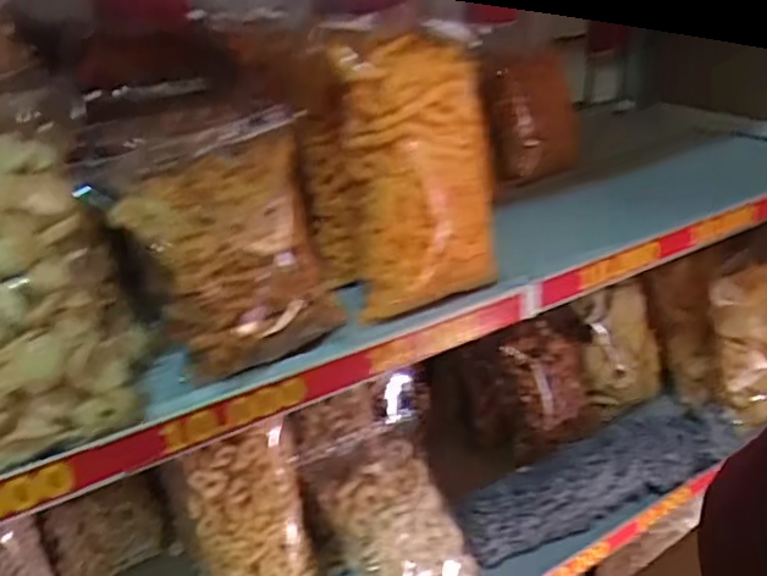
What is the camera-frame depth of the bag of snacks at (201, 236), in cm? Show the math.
Edge pixels: (153, 97), (230, 376)
Real size across the line of sight ≈ 17.9 cm
Size in pixels = √((230 − 153)² + (376 − 97)²) = 289 px
Focal length ≈ 690 px
Depth = focal length × real size ÷ size in pixels = 690 × 17.9 ÷ 289 = 42.7 cm
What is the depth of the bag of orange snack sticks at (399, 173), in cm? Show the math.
Edge pixels: (380, 30), (415, 310)
Real size across the line of sight ≈ 20.6 cm
Size in pixels = √((415 − 380)² + (310 − 30)²) = 282 px
Depth = focal length × real size ÷ size in pixels = 690 × 20.6 ÷ 282 = 50.4 cm
